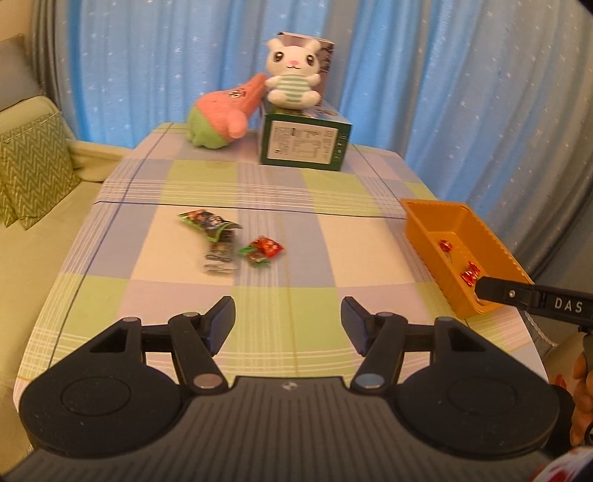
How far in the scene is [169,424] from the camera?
43 mm

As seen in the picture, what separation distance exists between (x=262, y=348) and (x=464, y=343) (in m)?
0.265

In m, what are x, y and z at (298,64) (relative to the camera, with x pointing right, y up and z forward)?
(0.021, 0.379, 0.534)

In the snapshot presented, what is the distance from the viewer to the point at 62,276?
0.996 ft

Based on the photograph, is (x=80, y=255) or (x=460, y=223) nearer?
(x=80, y=255)

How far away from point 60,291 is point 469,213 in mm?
780

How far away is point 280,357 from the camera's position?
299mm

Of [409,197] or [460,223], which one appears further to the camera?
[409,197]

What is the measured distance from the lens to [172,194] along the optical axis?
1.612 feet

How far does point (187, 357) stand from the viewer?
69 millimetres

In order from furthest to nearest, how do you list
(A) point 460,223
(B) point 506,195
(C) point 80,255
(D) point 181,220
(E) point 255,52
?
(B) point 506,195 → (E) point 255,52 → (A) point 460,223 → (D) point 181,220 → (C) point 80,255

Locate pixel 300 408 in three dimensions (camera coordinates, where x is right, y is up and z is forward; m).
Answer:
(0.002, -0.038, 0.052)

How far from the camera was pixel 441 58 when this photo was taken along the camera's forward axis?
0.686m

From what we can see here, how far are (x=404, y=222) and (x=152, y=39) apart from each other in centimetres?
108.1

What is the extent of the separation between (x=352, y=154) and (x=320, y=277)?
0.509 metres

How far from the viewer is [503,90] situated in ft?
2.239

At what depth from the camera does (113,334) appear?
0.076 m

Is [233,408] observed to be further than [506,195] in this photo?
No

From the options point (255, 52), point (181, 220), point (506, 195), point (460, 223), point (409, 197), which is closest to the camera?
point (181, 220)

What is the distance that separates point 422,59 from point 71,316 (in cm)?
103.0

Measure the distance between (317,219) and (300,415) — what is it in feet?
1.539

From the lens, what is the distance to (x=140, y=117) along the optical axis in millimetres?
1009

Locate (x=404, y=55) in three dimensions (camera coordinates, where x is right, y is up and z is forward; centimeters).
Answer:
(37.6, 58.2, 70.7)
